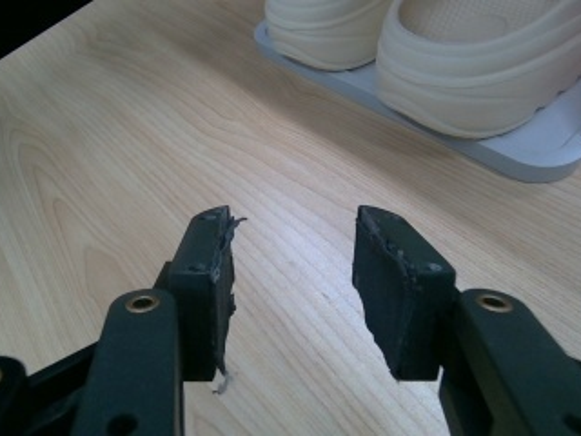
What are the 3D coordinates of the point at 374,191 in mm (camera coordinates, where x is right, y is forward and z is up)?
(46, 221, 14)

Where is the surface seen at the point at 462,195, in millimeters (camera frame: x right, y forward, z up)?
(88, 209, 12)

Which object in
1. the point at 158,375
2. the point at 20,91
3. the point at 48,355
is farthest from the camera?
the point at 20,91

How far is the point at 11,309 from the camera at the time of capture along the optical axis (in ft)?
0.735

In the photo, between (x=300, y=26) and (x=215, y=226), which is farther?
(x=300, y=26)

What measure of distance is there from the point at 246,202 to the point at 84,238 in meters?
0.108

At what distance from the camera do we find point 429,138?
23.3cm

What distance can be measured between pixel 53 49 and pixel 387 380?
0.443 m

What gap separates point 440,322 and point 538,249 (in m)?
0.138

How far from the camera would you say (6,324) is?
0.720ft

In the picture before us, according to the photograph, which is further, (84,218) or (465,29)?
(84,218)

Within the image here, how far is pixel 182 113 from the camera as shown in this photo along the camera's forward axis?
0.960ft

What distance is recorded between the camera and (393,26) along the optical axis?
195mm

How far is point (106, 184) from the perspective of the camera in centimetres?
26.7

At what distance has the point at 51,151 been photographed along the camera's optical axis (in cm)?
30.0

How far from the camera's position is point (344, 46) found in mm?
246

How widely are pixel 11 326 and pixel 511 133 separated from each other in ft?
0.971
